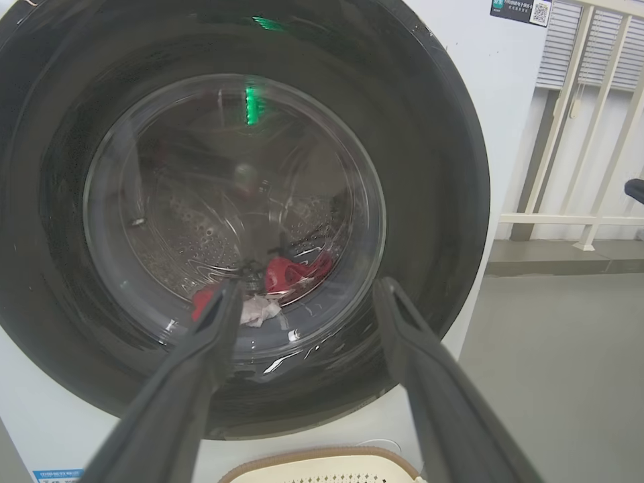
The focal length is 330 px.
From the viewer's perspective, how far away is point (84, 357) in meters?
0.313

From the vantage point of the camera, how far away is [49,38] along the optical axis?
8.08 inches

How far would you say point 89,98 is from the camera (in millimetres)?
239

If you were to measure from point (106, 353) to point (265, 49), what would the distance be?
1.074 feet

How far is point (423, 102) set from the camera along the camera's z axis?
10.63 inches

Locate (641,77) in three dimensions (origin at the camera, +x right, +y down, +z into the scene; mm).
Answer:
(1144, -587, 1124)

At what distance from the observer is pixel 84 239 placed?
307 millimetres

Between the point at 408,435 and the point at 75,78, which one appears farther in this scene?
the point at 408,435

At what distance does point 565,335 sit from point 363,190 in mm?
981

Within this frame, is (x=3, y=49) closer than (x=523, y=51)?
Yes

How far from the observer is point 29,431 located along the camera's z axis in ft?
1.207

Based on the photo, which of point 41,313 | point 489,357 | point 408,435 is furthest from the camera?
point 489,357

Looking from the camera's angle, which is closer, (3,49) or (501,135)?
(3,49)

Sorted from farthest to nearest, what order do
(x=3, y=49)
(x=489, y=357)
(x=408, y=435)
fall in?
(x=489, y=357) → (x=408, y=435) → (x=3, y=49)

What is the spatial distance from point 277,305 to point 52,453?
1.110 ft

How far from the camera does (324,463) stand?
44.9 centimetres

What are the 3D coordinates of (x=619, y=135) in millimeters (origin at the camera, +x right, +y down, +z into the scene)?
(1169, -415, 1260)

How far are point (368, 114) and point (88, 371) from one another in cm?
37.1

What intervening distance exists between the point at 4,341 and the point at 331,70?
427 millimetres

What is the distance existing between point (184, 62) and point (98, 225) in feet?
0.606

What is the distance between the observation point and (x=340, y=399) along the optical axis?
36.6 cm

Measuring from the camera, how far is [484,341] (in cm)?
94.2

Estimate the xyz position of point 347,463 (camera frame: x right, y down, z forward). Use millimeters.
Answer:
(37, 308, 454)
